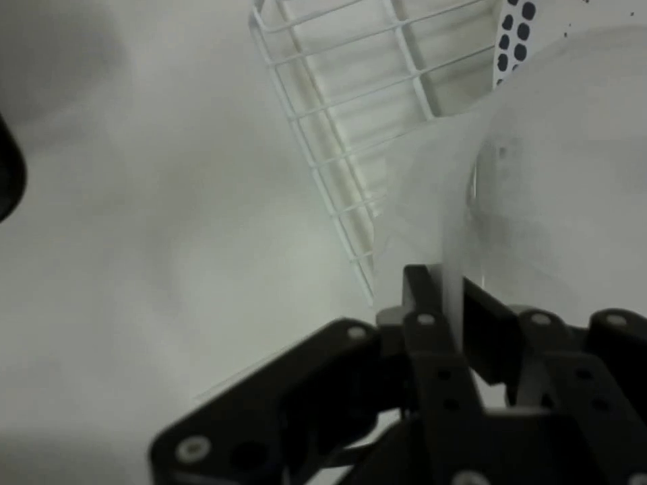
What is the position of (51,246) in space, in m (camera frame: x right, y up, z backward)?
(-0.168, -0.003, -0.314)

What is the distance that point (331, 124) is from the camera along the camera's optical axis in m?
0.352

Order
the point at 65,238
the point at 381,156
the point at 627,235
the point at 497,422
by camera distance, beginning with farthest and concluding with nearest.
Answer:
the point at 381,156, the point at 65,238, the point at 627,235, the point at 497,422

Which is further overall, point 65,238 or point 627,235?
point 65,238

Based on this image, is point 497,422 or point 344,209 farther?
point 344,209

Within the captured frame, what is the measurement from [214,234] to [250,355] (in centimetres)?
8.7

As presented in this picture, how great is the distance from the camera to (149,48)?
1.063 ft

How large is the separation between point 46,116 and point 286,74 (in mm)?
153

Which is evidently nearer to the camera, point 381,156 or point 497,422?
point 497,422

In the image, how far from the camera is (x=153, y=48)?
1.066 ft

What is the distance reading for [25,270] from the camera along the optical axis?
0.311m

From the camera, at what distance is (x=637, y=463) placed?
0.231 ft

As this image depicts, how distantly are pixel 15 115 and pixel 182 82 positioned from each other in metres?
0.100

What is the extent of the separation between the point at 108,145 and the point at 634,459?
0.322m

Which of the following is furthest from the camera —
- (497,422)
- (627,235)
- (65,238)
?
(65,238)

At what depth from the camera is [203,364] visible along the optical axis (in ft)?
1.104

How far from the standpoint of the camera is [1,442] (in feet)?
1.022

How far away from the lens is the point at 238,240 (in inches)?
13.37

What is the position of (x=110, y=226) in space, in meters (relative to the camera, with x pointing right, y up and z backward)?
(-0.135, 0.010, -0.322)

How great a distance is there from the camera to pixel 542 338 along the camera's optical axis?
0.115 metres

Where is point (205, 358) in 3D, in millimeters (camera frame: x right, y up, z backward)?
(-79, -78, -337)

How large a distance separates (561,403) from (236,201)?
278mm

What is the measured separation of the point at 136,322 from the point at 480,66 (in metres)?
0.301
